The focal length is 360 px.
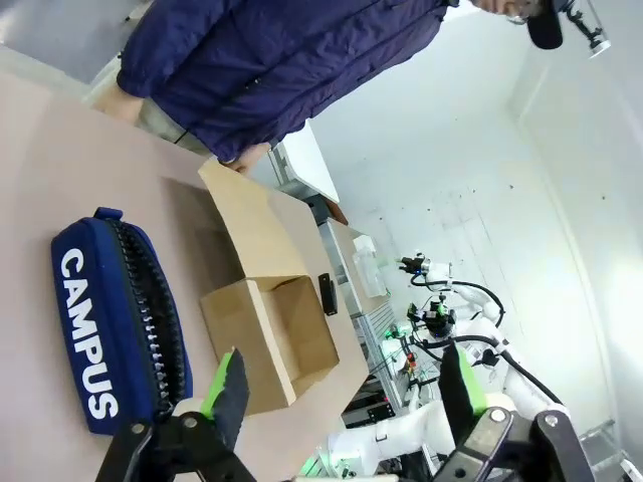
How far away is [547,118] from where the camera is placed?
2558 mm

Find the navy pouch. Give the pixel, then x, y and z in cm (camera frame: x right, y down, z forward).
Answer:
(89, 330), at (-20.2, 7.3, 26.6)

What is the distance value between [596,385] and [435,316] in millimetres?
3281

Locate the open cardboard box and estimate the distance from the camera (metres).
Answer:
[263, 336], 0.466 metres

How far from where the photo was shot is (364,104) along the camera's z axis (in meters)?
2.46

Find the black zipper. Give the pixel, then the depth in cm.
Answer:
[151, 311], 28.0 cm

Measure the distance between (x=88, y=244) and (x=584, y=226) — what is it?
3506mm

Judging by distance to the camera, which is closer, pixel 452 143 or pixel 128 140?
pixel 128 140

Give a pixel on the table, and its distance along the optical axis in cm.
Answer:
[41,151], 31.3 cm

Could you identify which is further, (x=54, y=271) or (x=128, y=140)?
(x=128, y=140)

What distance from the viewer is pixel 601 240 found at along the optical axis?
95.41 inches

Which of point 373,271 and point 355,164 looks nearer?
point 373,271

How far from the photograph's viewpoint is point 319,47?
0.54m

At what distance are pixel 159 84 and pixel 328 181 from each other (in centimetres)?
116.8

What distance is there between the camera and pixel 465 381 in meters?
0.11

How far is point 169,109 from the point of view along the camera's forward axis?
23.81 inches

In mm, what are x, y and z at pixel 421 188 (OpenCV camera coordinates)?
(964, -564, 3411)

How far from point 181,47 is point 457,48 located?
2152 mm

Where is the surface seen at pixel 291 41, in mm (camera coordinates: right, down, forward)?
(-49, -334, 529)

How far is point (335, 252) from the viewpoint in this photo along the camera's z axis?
2050 millimetres

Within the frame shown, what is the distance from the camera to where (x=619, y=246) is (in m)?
2.16
